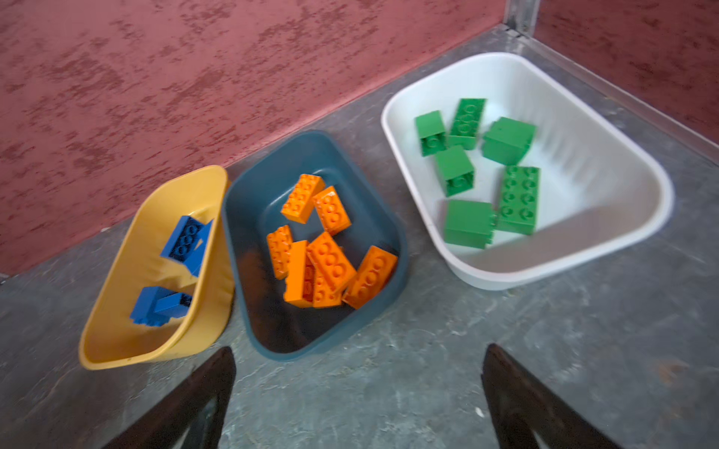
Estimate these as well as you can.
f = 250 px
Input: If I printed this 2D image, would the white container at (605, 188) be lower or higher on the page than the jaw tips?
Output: higher
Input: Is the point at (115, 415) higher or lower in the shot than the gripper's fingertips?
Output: lower
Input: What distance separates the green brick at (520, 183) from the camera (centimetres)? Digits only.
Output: 25.2
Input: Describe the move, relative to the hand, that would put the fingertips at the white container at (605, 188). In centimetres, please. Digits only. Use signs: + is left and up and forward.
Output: (-22.1, 1.0, 14.4)
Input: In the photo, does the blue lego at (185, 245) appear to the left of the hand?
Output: yes
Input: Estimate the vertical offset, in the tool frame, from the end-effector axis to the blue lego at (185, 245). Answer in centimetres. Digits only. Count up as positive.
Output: -12.2
